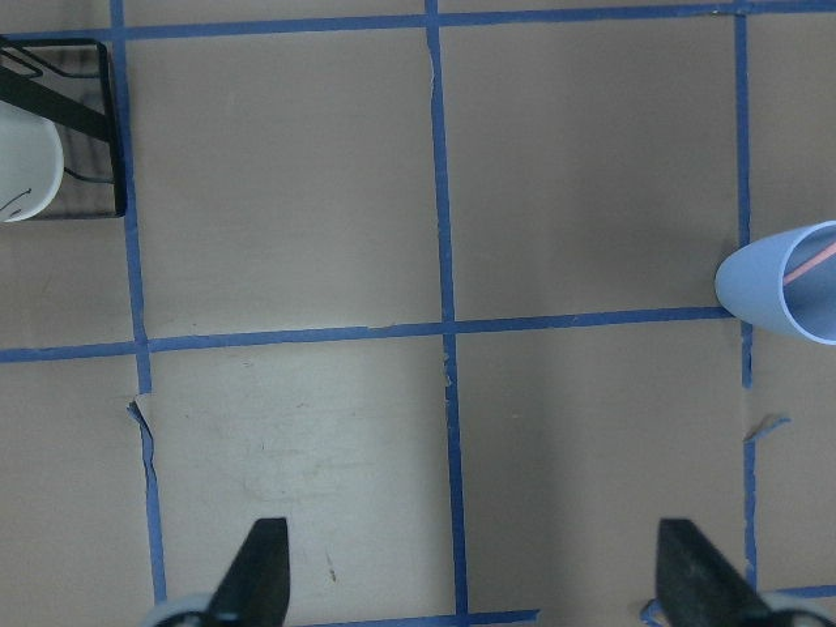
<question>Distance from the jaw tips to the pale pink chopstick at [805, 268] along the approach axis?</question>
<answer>About 28.0 centimeters</answer>
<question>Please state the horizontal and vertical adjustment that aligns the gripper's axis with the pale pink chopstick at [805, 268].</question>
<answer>Right 25.8 centimeters and up 6.0 centimeters</answer>
